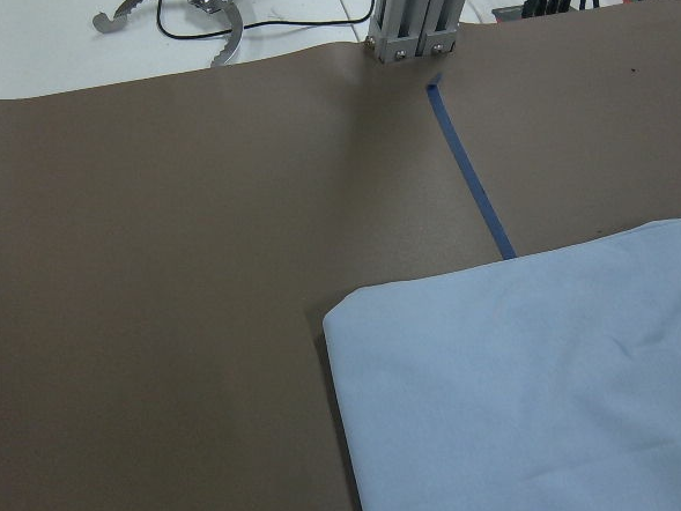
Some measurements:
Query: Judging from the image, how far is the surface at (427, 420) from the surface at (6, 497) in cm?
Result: approximately 23.1 centimeters
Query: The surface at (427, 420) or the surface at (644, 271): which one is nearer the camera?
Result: the surface at (427, 420)
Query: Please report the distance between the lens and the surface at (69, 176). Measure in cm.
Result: approximately 37.5 centimeters
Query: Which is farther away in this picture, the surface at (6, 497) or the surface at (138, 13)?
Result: the surface at (138, 13)
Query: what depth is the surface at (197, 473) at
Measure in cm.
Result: approximately 29.4 centimeters
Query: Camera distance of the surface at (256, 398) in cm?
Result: approximately 31.5 centimeters
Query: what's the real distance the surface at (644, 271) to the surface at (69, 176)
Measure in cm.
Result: approximately 40.4 centimeters
